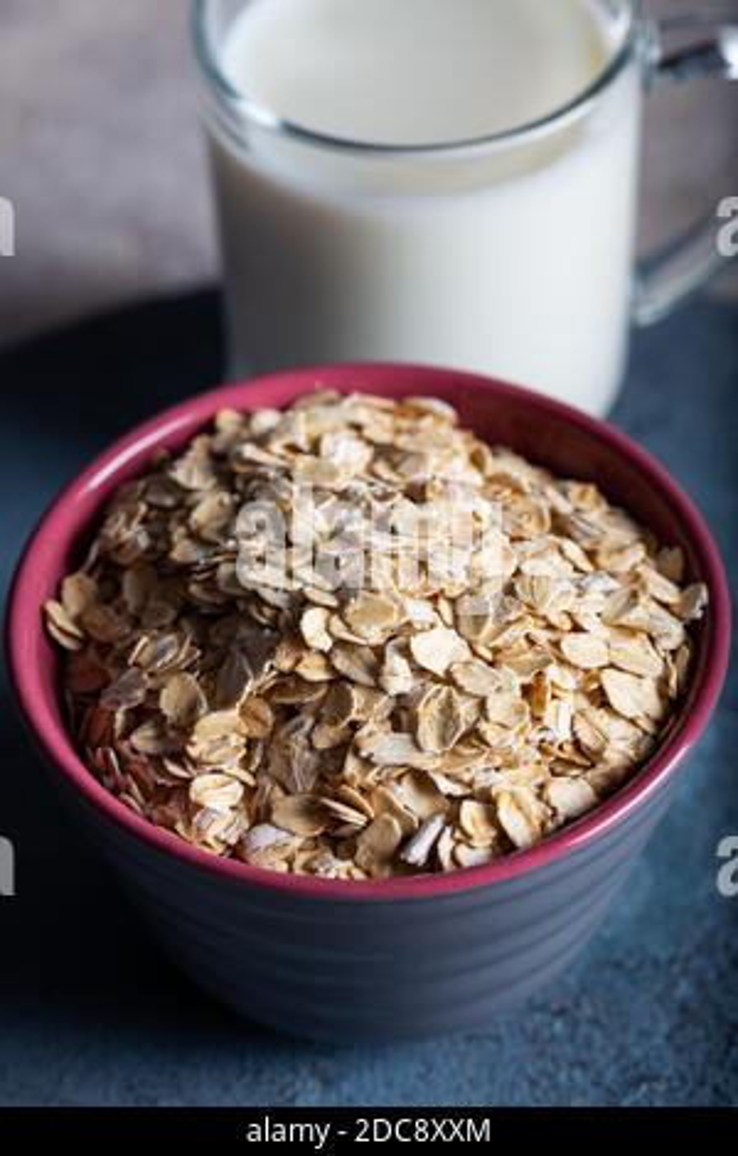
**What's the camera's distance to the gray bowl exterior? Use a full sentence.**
The gray bowl exterior sits 49.4 centimeters from the camera.

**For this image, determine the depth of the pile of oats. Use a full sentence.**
The camera sees the pile of oats at a depth of 50.1 centimeters.

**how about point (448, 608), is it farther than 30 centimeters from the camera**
yes

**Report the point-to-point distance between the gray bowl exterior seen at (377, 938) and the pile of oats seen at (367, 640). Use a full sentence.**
The gray bowl exterior seen at (377, 938) and the pile of oats seen at (367, 640) are 4.9 centimeters apart.

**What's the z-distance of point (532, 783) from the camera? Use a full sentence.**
The image puts point (532, 783) at a depth of 49.9 centimeters.

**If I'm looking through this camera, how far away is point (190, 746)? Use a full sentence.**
Point (190, 746) sits 50.0 centimeters from the camera.

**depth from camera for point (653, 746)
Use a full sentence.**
Along the camera's viewing axis, point (653, 746) is 50.8 centimeters out.

